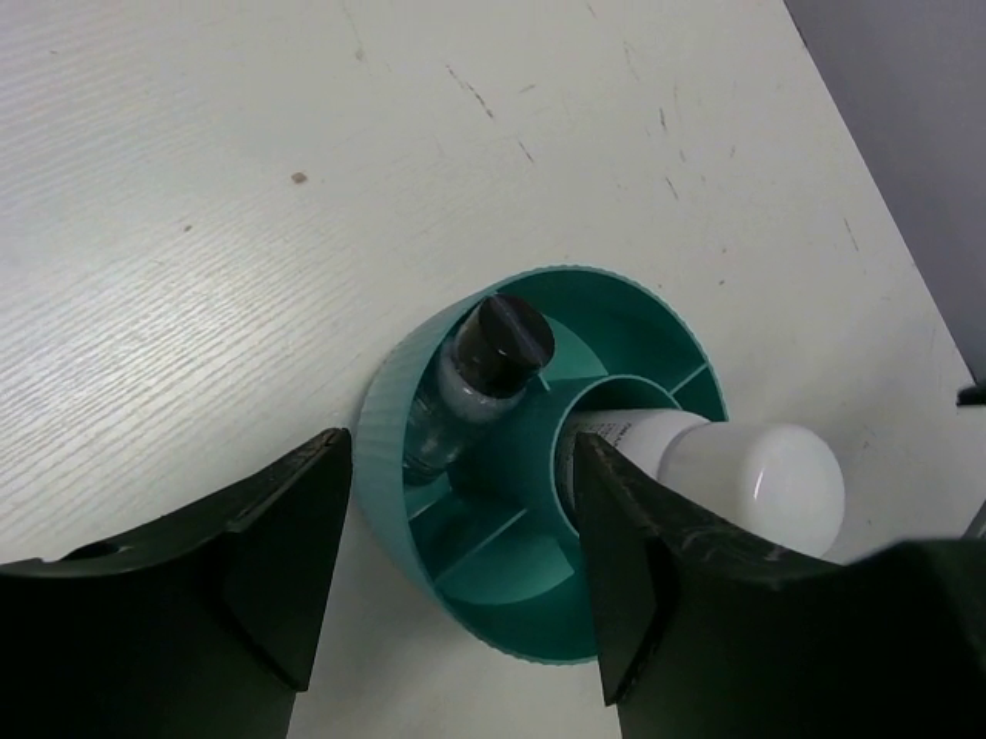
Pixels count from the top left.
Give your best guess for how wide the black cap is. Answer in centimeters. Digits only.
=> 3.3
Please tell me the depth of the black cap as seen from the camera. Answer in centimeters. Digits only.
=> 19.2
